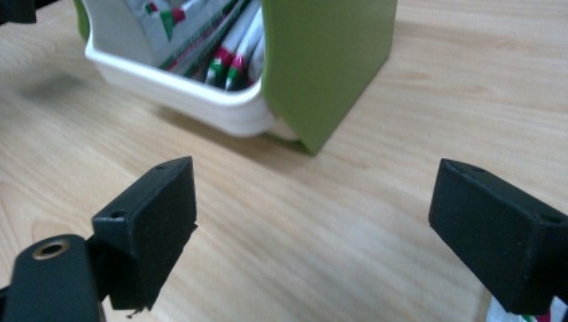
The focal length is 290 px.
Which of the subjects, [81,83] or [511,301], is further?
[81,83]

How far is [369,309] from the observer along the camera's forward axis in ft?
0.380

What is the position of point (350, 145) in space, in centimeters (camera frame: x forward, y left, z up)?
(17.3, -4.0, 0.9)

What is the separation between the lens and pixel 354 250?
13.2 cm

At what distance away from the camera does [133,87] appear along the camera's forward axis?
0.535ft

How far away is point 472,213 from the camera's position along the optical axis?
0.076 metres

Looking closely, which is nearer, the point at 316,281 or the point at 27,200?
the point at 316,281

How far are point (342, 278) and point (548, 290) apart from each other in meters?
0.074

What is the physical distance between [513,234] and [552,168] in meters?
0.116

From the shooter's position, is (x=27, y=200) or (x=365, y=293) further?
(x=27, y=200)

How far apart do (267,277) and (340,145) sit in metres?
0.086

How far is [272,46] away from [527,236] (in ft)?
0.291

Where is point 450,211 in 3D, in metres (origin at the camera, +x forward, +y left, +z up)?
(0.083, -0.048, -0.015)

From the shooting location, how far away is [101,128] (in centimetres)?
22.4

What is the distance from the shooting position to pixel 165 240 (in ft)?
0.239

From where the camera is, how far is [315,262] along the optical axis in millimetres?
131

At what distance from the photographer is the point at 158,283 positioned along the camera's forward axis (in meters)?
0.070
